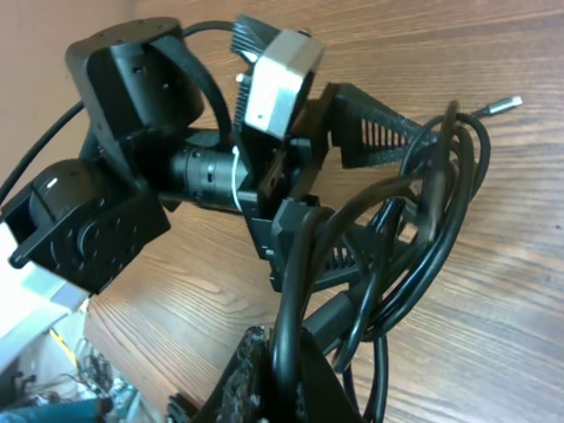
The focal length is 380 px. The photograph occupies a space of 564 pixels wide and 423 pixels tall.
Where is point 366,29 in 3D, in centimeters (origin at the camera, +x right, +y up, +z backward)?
(10.5, 22.5, -46.7)

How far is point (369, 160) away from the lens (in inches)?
11.30

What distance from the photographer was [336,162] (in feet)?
1.577

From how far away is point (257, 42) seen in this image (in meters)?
0.198

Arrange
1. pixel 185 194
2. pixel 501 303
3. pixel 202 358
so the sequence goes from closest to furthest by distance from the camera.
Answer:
pixel 185 194
pixel 501 303
pixel 202 358

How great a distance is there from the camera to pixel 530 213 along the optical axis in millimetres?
337

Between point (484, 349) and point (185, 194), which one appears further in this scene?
point (484, 349)

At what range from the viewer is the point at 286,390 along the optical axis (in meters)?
0.072

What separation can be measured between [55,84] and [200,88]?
71.8cm

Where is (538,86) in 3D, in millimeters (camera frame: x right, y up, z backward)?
(235, 115, -340)

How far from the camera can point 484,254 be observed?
359 mm

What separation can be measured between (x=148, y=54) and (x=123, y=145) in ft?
0.182

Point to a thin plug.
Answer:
(503, 106)

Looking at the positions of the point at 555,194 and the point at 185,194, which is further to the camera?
the point at 555,194

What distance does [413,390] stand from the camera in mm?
394

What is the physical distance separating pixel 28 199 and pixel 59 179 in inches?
0.95

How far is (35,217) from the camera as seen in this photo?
0.236m

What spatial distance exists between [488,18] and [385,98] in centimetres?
12.5
